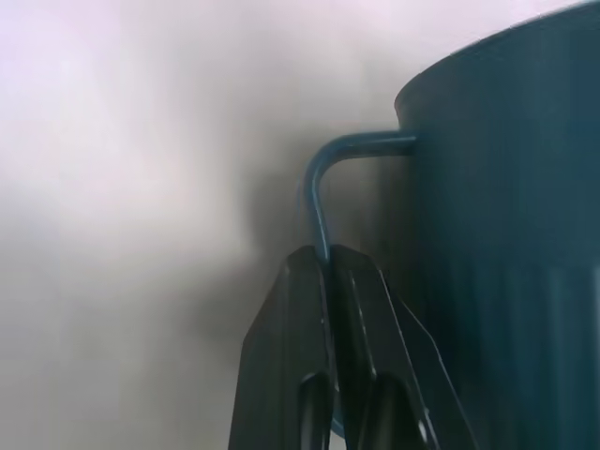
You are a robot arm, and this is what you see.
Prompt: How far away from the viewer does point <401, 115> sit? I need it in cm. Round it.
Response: 9 cm or so.

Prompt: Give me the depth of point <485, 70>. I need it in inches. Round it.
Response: Maybe 3 in.

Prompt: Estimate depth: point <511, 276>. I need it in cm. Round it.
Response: The depth is 7 cm.

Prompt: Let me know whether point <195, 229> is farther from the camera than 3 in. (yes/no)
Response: yes

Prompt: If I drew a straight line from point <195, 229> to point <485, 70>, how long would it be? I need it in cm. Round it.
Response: approx 8 cm

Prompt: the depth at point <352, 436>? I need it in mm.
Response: Roughly 65 mm from the viewpoint.

